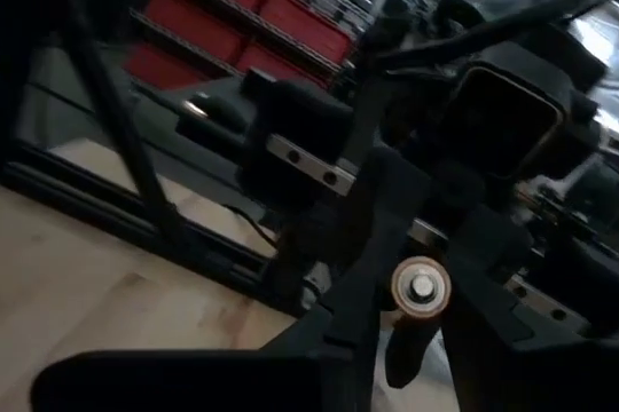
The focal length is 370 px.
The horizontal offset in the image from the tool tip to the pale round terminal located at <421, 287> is 3 mm right.
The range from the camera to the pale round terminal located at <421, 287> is 90 mm.
